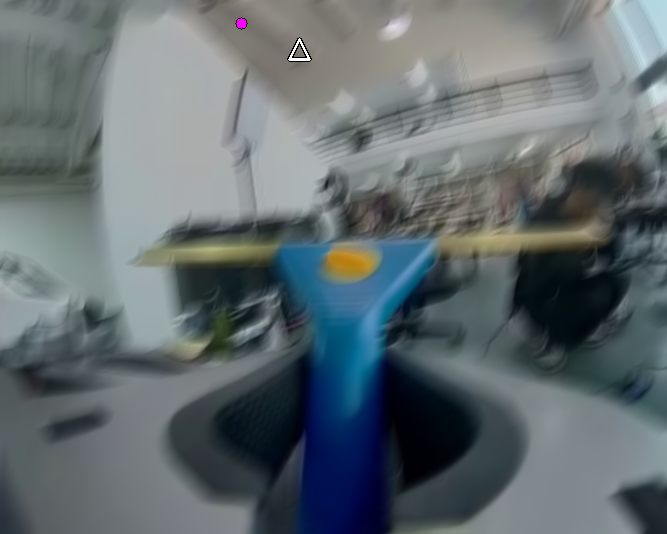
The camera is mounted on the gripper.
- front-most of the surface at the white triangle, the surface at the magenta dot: The surface at the magenta dot.
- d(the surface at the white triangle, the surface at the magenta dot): 172 centimeters.
